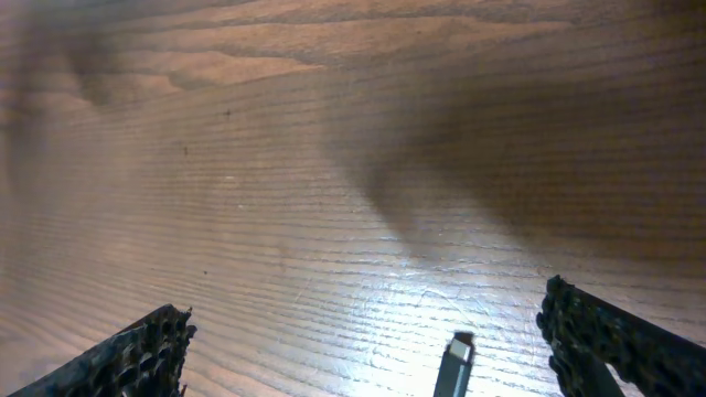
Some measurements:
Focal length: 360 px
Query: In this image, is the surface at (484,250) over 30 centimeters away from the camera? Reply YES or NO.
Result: NO
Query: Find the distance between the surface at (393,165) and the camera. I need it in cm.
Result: About 15.6 centimeters
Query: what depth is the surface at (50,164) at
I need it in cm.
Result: About 27.3 centimeters
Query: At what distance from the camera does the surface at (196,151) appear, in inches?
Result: About 8.1 inches
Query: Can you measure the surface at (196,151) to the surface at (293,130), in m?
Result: About 0.067 meters
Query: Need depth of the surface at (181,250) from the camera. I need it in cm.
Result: About 21.3 centimeters
